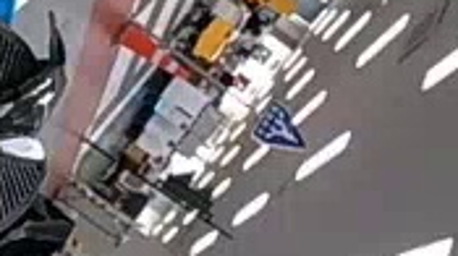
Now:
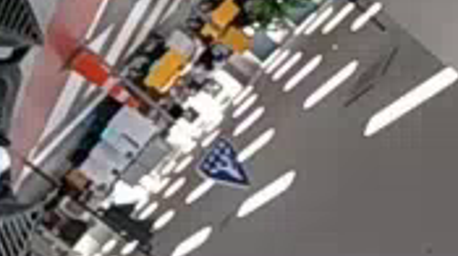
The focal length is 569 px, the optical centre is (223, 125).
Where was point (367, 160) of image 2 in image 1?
[427, 116]
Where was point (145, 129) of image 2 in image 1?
[197, 99]
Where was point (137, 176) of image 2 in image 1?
[192, 146]
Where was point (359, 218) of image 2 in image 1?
[421, 174]
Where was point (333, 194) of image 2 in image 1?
[392, 152]
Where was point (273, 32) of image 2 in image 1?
out of view
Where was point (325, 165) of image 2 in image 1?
[382, 123]
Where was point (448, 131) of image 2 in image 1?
out of view
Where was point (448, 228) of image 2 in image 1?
out of view
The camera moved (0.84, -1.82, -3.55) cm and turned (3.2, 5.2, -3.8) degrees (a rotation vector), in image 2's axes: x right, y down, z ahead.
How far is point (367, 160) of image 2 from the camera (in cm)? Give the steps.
Same point in image 1: (427, 116)
Lens distortion: small
Corrected for the turn = (427, 116) rotated by (-3.2, -5.2, 3.8) degrees = (370, 159)
Shift in x = 370 - 367 = 3 px, too small to triangulate
Depth by eye ~ 479.7 cm
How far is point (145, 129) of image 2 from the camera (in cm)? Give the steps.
Same point in image 1: (197, 99)
Lens distortion: small
Corrected for the turn = (197, 99) rotated by (-3.2, -5.2, 3.8) degrees = (146, 127)
Shift in y = 127 - 129 = -2 px, too small to triangulate
Depth by eye ~ 825.3 cm
